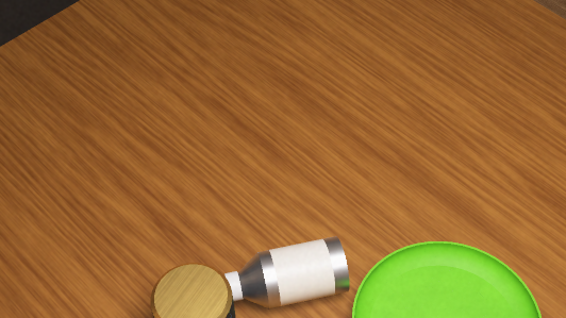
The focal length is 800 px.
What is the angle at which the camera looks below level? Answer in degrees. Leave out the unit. 52
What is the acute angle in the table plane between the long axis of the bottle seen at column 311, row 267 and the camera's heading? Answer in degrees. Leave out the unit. 78
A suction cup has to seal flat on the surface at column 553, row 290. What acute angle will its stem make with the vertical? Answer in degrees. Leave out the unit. 0
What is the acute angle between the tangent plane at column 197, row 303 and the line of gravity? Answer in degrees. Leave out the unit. 90
